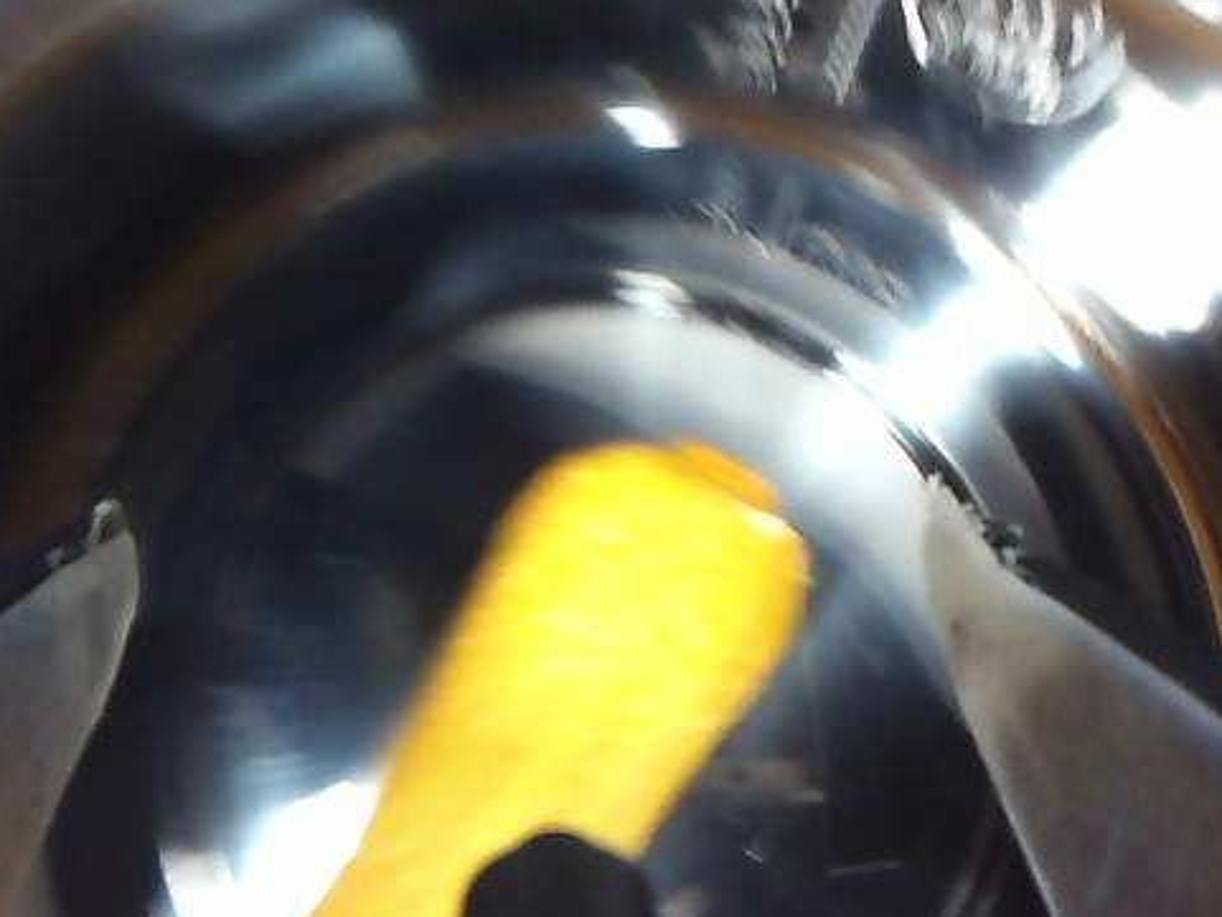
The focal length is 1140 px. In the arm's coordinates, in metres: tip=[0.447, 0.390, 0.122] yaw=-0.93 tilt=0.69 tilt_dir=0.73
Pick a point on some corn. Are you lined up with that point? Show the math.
Corn: pixel (598, 674)
Going straight down, the gripper lands at: (545, 556)
Error right in the image ≈ 0.006 m
Error up in the image ≈ -0.015 m
Image right, in the arm's axes = (cos(yaw), sin(yaw)) = (cos(-0.93), sin(-0.93)) = (0.598, -0.802)
Image up, in the arm's axes = (-sin(yaw), cos(yaw)) = (0.802, 0.598)
Move = error right * image right + error up * image up = 0.006 * (0.598, -0.802) + (-0.015) * (0.802, 0.598) = (-0.008, -0.014) m
Goal = tip + move = (0.447, 0.390) + (-0.008, -0.014) = (0.439, 0.376) m
Length of the move = sqrt((-0.008)^2 + (-0.014)^2) = 0.016 m
Lined up (within 0.02 m)? 0.016 < 0.02, so yes
